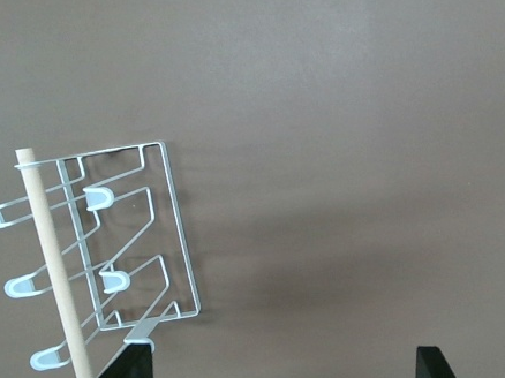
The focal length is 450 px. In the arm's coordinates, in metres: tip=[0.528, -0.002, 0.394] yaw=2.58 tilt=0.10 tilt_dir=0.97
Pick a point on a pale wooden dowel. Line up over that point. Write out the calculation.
Pale wooden dowel: pixel (25, 156)
Going straight down, the gripper lands at: (307, 175)
Gap right in the image ≈ -0.234 m
Gap up in the image ≈ 0.050 m
Image right, in the arm's axes = (cos(yaw), sin(yaw)) = (cos(2.58), sin(2.58)) = (-0.846, 0.533)
Image up, in the arm's axes = (-sin(yaw), cos(yaw)) = (-0.533, -0.846)
Move = gap right × image right + gap up × image up = -0.234 × (-0.846, 0.533) + 0.050 × (-0.533, -0.846) = (0.171, -0.167) m
New position = tip + move = (0.528, -0.002) + (0.171, -0.167) = (0.699, -0.169) m
Length of the move = √(0.171² + (-0.167)²) = 0.239 m
Lined up already (within 0.02 m)? 0.239 ≥ 0.02, so no
